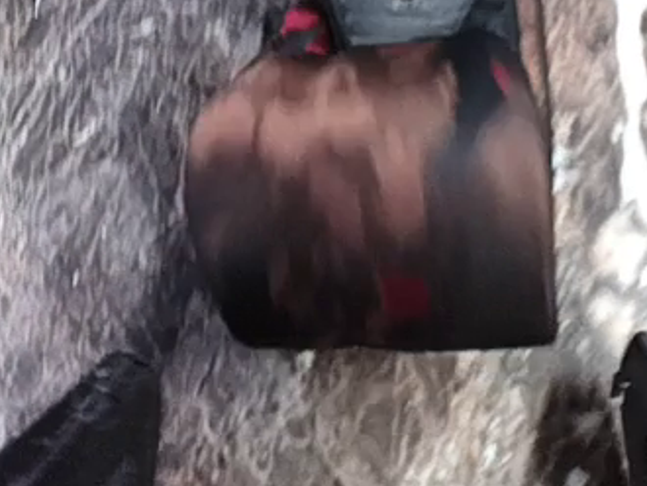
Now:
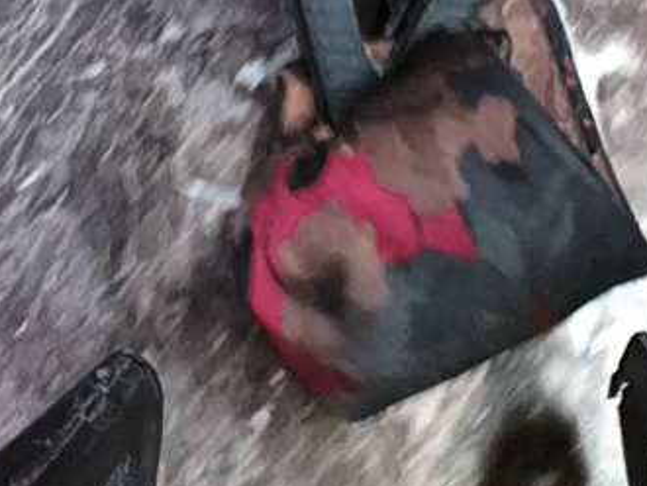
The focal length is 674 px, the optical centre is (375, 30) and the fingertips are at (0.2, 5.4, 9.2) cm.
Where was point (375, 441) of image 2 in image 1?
[418, 378]
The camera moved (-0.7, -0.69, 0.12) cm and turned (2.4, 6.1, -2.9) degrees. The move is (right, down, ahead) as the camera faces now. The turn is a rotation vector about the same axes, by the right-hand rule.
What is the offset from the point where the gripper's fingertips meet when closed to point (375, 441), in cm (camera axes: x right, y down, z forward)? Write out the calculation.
Same point in image 1: (418, 378)
Lens distortion: noticeable, but triangulation still works here
Without the rotation = (418, 378) rotated by (-2.4, -6.1, 2.9) degrees = (328, 415)
Shift in x = 328 - 375 = -47 px
Pixels from centre = 328 - 375 = -47 px
Depth = (focal length · move right - pixels from centre · move ahead) / shift = (674 · (-0.7) - (-47) · 0.12) / (-47) = (-471.8 - (-5.64)) / (-47) = -466.16 / (-47) = 9.9 cm
Right of the camera ≈ 0.0 cm
Down from the camera ≈ 6.9 cm
From the fingertips = (right, down, depth) - fingertips = (0.0, 6.9, 9.9) - (0.2, 5.4, 9.2) = (-0.2, 1.5, 0.7) cm
If I closed now, would that point be between the fingertips? maybe
